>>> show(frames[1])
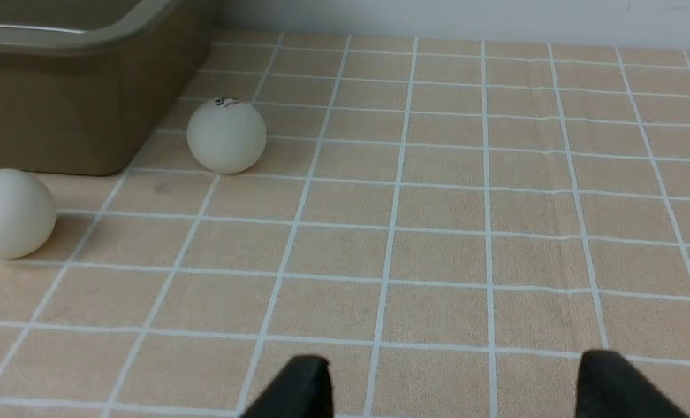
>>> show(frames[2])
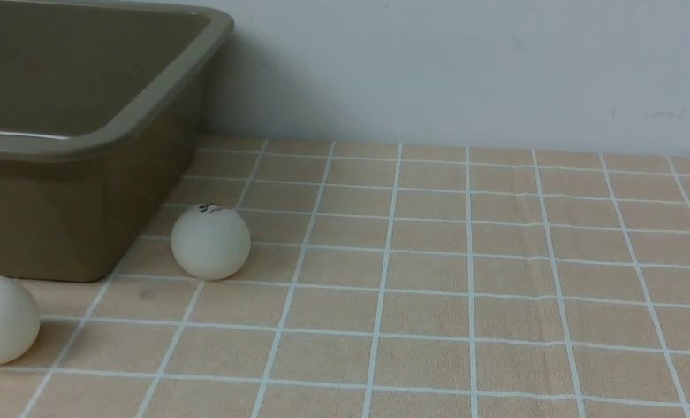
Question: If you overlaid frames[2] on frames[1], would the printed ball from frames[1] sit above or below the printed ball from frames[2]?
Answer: Above.

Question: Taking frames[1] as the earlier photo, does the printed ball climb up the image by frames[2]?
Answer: No.

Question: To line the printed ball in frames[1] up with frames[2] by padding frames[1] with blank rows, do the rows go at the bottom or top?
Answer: Top.

